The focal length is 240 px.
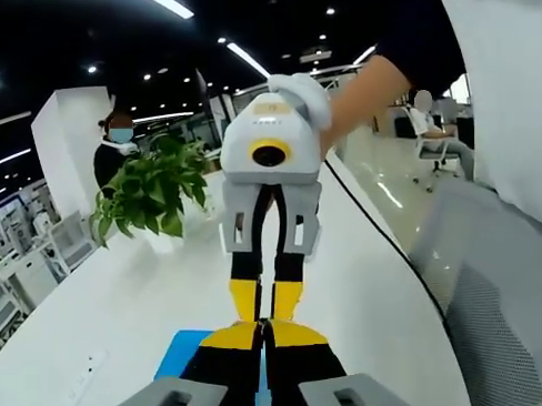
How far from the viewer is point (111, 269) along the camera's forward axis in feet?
2.150

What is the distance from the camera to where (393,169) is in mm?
3309

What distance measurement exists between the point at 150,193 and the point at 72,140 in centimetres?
300.5

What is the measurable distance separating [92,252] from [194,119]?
4034 millimetres

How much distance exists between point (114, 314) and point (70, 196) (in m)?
3.150

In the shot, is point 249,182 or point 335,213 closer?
point 249,182

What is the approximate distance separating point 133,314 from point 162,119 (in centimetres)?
533.2

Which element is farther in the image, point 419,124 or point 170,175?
point 419,124

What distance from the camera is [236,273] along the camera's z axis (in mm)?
170

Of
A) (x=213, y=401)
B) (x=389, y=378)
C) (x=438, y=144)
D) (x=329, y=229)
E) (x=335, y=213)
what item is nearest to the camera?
(x=213, y=401)

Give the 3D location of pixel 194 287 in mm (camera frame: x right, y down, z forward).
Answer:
(-164, 183, 465)

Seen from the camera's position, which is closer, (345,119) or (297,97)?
(297,97)

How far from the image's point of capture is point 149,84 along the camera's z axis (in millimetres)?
3756

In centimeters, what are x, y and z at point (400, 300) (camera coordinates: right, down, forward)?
(19.8, 14.3, 29.4)

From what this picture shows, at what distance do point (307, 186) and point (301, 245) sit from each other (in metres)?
0.050

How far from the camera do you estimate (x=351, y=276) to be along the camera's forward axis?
0.379m

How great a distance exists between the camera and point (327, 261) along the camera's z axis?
44.2 centimetres

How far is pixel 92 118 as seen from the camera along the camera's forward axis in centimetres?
254.6

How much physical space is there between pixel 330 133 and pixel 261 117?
13.1 centimetres

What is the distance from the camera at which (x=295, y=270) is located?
0.168m

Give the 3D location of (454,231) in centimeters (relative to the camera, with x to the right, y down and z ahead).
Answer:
(29.0, 3.9, 28.4)

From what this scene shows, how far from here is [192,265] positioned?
1.836 ft

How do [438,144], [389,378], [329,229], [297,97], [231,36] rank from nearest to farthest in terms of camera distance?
[297,97] < [389,378] < [329,229] < [438,144] < [231,36]
